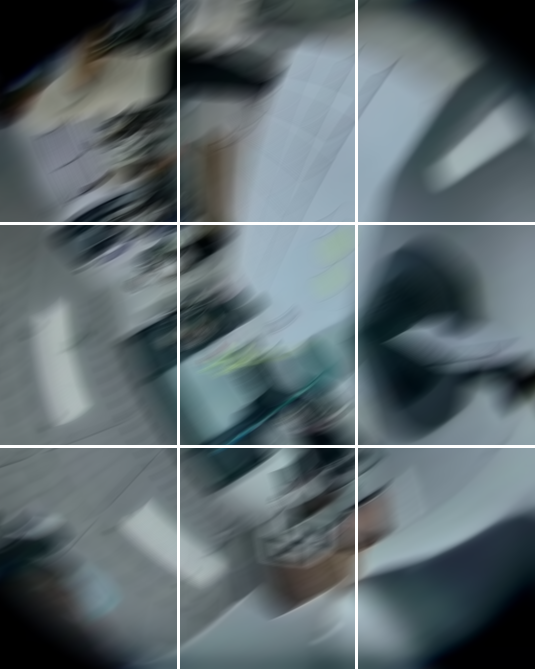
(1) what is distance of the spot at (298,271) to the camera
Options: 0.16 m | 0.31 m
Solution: 0.31 m
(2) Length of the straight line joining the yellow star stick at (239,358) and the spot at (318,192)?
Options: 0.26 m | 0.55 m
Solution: 0.26 m
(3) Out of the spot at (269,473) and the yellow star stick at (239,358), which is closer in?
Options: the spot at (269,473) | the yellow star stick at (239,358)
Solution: the yellow star stick at (239,358)
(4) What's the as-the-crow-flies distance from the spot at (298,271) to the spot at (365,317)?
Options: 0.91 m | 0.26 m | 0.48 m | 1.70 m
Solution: 0.26 m
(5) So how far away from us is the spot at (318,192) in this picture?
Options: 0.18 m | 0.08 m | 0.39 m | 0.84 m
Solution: 0.18 m
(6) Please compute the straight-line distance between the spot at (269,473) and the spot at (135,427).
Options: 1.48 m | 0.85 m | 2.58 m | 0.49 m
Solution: 2.58 m
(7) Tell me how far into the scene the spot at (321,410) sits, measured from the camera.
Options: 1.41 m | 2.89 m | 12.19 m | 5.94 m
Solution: 1.41 m
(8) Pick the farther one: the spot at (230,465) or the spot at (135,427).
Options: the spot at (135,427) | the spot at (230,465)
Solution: the spot at (230,465)
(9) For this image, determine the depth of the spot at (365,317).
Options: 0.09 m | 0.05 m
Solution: 0.09 m
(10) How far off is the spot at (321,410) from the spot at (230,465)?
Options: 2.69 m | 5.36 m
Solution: 2.69 m
